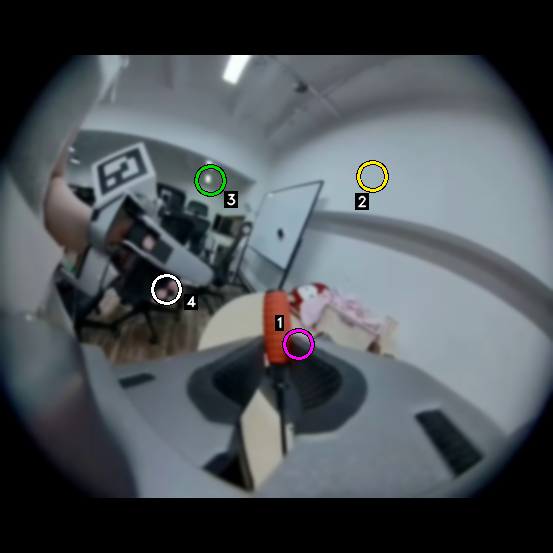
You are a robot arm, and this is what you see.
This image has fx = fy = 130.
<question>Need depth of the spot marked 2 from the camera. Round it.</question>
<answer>74 centimeters.</answer>
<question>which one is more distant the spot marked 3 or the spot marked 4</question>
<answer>The spot marked 3.</answer>
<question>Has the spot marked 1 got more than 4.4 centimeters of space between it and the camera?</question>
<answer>Yes.</answer>
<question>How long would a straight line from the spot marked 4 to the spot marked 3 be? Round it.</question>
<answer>568 centimeters.</answer>
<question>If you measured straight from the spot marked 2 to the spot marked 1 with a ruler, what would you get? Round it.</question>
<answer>126 centimeters.</answer>
